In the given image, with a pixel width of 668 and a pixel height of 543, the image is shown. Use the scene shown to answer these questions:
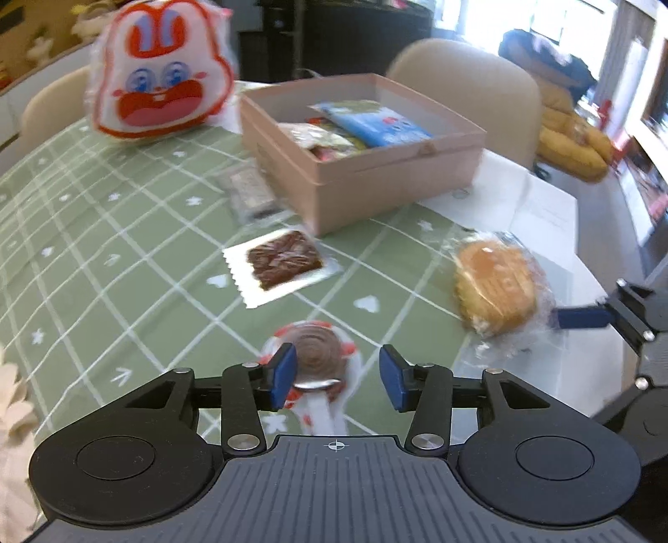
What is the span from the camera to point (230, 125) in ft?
1.260

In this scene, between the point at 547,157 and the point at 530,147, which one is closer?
the point at 530,147

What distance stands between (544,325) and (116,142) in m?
0.577

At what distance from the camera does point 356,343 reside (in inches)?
7.62

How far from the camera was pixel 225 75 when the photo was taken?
34.7 centimetres

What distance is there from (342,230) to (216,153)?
0.198m

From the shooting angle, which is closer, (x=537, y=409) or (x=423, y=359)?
(x=537, y=409)

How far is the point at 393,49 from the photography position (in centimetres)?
157.3

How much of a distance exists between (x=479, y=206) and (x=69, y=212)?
463 millimetres

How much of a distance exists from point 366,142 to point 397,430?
0.245 metres

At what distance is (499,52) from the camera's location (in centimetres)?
148.2

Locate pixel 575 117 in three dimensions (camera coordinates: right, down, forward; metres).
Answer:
(1.582, -1.040, 1.389)

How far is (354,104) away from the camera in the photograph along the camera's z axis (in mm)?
319

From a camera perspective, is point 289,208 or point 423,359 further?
point 289,208

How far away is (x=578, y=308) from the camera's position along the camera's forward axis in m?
0.181

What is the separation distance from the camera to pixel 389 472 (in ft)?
0.172

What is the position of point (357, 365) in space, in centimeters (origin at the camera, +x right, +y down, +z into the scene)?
(1.4, 5.4, 18.4)
